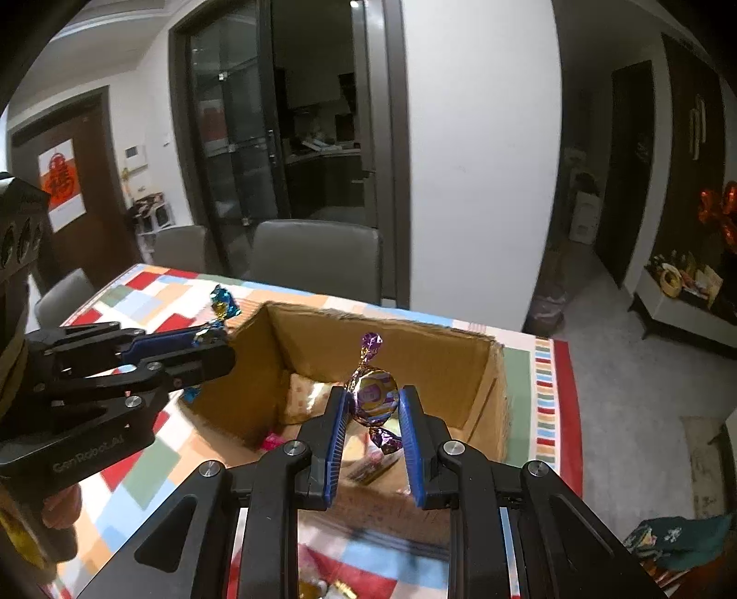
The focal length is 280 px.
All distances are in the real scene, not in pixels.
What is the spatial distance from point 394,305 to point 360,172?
2.213 m

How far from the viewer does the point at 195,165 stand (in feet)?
4.905

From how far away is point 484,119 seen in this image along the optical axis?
813 mm

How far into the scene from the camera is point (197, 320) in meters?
0.524

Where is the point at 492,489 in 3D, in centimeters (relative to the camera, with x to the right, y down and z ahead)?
(3.1, 4.5, 5.9)

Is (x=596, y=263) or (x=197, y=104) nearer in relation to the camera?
(x=197, y=104)

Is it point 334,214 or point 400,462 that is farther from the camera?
point 334,214

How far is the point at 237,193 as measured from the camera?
1.561 metres

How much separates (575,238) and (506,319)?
2239 millimetres

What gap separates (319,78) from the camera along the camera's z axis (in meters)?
2.515

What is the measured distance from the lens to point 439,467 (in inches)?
2.91

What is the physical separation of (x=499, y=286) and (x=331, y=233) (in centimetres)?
92.2

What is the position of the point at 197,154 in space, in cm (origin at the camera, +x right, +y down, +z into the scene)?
(-120.9, -112.2, 144.2)

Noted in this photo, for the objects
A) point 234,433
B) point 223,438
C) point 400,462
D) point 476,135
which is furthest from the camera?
point 476,135

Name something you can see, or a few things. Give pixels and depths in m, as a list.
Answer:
- purple-and-gold candy (376,396): 0.118 m

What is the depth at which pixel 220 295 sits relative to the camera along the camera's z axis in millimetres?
141

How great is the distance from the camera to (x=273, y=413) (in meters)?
0.317

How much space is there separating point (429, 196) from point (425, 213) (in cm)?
8.0
